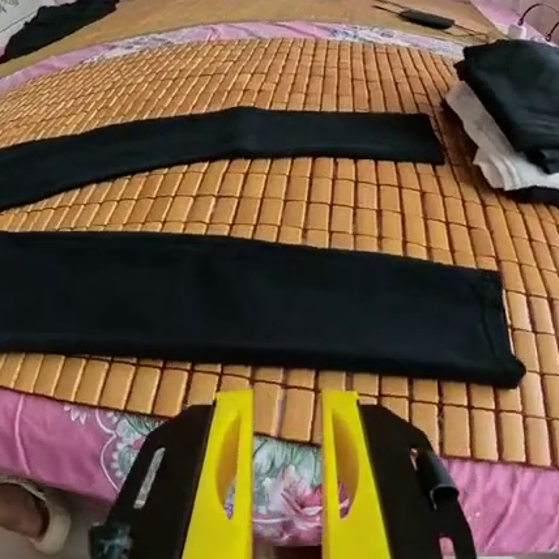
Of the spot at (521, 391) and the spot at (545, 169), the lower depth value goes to the spot at (521, 391).
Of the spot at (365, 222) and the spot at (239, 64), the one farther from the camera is the spot at (239, 64).
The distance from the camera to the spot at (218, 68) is 22.2 inches.
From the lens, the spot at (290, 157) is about 15.0 inches away.
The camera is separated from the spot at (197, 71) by 22.3 inches.
